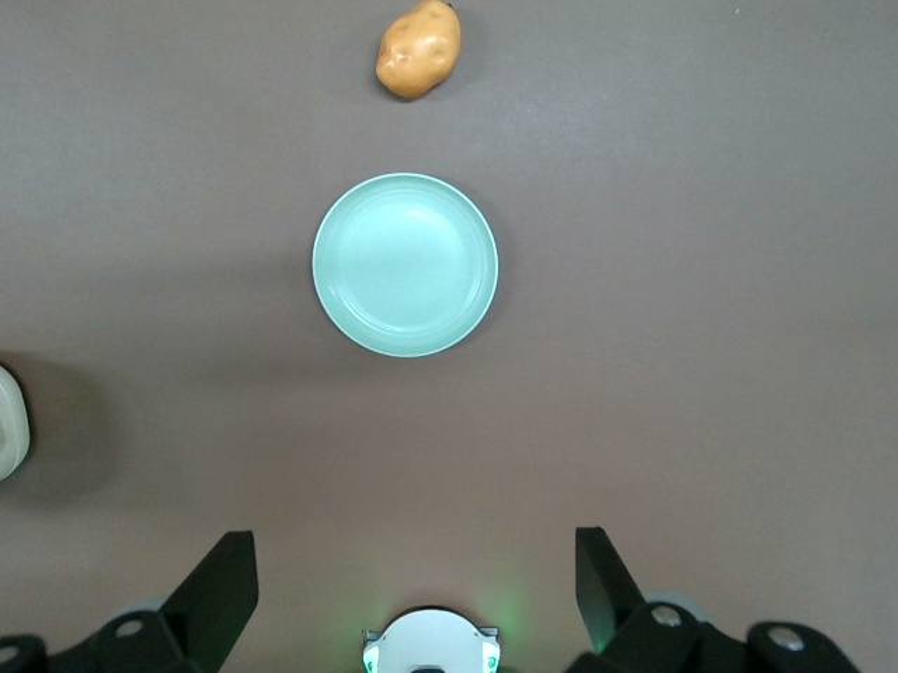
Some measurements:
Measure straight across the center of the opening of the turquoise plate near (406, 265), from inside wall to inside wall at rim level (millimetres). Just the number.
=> 183
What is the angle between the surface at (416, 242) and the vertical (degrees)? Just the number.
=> 90
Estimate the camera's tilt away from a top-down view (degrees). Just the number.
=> 16
